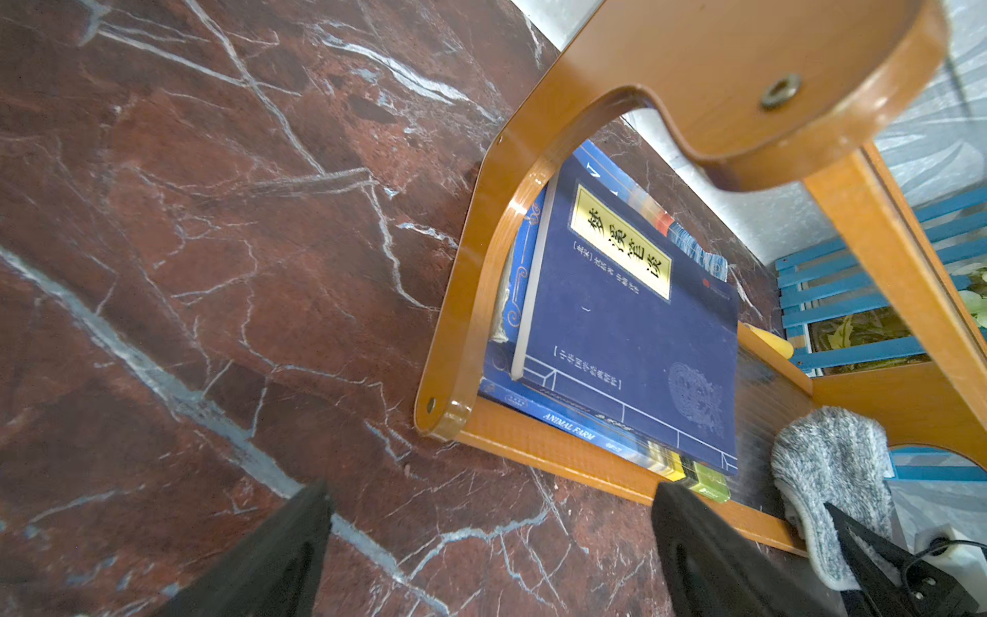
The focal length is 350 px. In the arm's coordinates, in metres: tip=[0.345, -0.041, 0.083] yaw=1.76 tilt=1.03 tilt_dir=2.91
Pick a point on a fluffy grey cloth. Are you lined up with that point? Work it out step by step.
Fluffy grey cloth: at (830, 457)
Spot straight below the gripper: (397, 493)
Gap right in the image ≈ 0.369 m
Gap up in the image ≈ 0.018 m
Image right, in the arm's axes = (cos(yaw), sin(yaw)) = (cos(1.76), sin(1.76)) = (-0.188, 0.982)
Image up, in the arm's axes = (-sin(yaw), cos(yaw)) = (-0.982, -0.188)
Move = gap right × image right + gap up × image up = 0.369 × (-0.188, 0.982) + 0.018 × (-0.982, -0.188) = (-0.087, 0.359) m
New position = tip + move = (0.345, -0.041) + (-0.087, 0.359) = (0.258, 0.318) m
Length of the move = √((-0.087)² + 0.359²) = 0.369 m
Lined up (within 0.02 m)? 0.369 ≥ 0.02, so no
